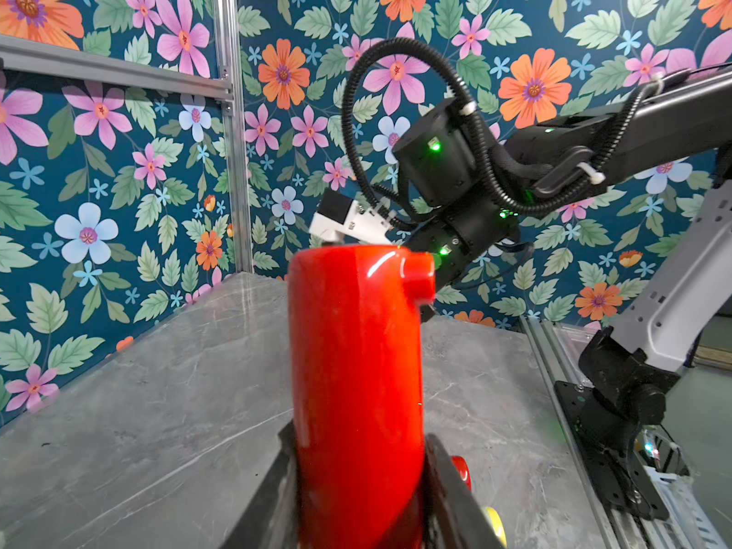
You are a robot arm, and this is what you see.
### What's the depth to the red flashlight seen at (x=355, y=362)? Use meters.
0.065

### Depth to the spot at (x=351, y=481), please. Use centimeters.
6.5

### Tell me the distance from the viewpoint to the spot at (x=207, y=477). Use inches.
14.1

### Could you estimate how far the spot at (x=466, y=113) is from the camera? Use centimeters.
23.0

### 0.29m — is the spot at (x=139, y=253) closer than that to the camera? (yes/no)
no

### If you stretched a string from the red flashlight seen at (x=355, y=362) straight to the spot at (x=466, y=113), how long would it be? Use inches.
8.8

